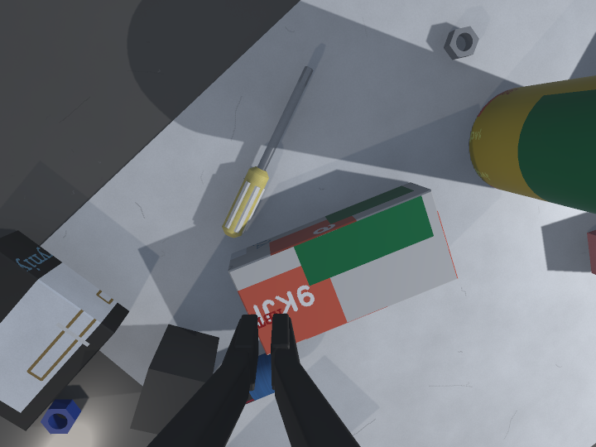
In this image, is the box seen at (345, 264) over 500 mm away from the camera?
no

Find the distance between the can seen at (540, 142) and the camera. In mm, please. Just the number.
193

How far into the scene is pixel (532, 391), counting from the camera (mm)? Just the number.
314

